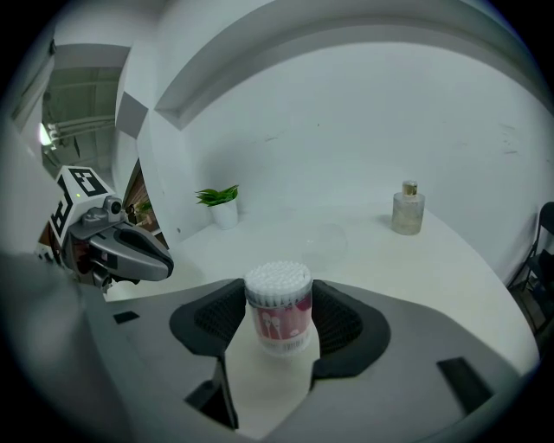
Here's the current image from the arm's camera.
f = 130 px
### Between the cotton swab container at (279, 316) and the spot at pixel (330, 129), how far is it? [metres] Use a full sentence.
In the real scene, the spot at pixel (330, 129) and the cotton swab container at (279, 316) are separated by 0.475 m, point to point.

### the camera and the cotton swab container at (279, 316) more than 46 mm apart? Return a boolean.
true

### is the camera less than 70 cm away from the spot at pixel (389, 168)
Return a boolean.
true

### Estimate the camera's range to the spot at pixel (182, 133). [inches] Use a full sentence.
In this image, the depth of the spot at pixel (182, 133) is roughly 24.4 in.

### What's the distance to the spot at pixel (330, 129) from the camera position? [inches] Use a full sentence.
The camera sees the spot at pixel (330, 129) at a depth of 13.8 in.

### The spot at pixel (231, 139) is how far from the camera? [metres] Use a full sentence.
Seen from the camera, the spot at pixel (231, 139) lies at a depth of 0.505 m.

